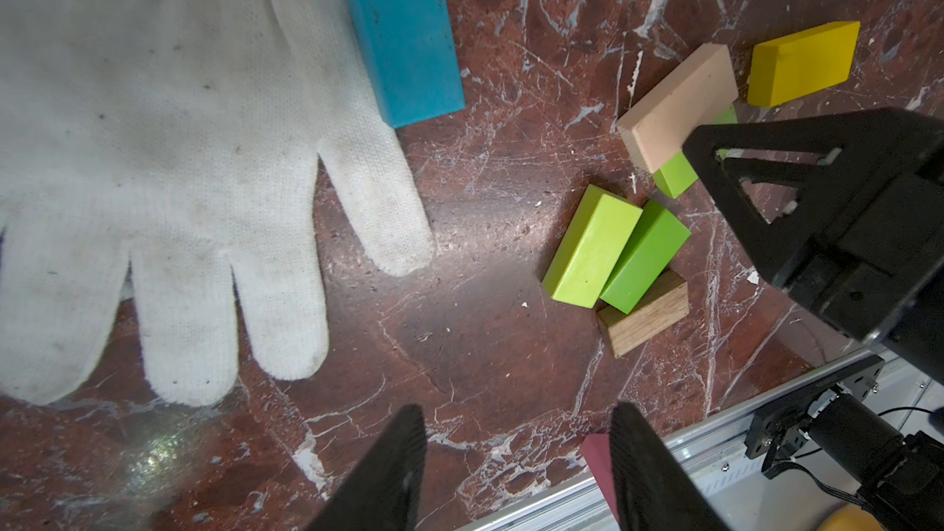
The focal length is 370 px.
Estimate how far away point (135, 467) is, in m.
0.164
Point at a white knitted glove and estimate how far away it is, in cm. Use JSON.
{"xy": [184, 79], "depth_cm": 11.5}
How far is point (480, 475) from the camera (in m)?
0.256
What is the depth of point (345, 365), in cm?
18.3
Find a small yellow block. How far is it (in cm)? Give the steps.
Position in the image: (801, 63)
Edges: (749, 80), (854, 49)
Size in the image = sqrt((854 - 749)**2 + (80 - 49)**2) = 109 px
True size ~ 6.3 cm
Depth = focal length * true size / size in the image = 370 * 6.3 / 109 = 21.4 cm
